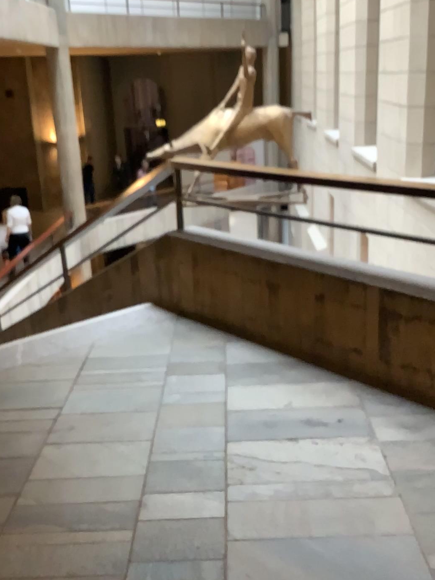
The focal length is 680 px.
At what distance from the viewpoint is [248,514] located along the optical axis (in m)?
2.34

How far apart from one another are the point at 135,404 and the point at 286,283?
979mm

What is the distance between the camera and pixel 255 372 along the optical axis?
11.3ft

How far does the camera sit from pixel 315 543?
219cm

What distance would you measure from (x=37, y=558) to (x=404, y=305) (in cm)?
177

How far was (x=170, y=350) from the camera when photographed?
3785 mm

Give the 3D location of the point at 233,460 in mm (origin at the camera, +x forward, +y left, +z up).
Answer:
(2660, -61, -659)

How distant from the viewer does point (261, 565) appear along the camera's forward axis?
2.11 m

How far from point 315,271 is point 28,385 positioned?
1549 mm

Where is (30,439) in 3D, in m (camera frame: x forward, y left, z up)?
(2.91, 0.79, -0.63)

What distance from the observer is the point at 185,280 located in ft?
13.7

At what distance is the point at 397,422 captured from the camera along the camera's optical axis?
9.34ft

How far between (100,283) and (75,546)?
9.22 ft

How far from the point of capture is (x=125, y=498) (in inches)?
97.3

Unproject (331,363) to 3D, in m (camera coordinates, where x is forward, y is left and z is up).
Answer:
(3.37, -0.56, -0.36)

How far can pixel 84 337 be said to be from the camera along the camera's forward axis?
407cm
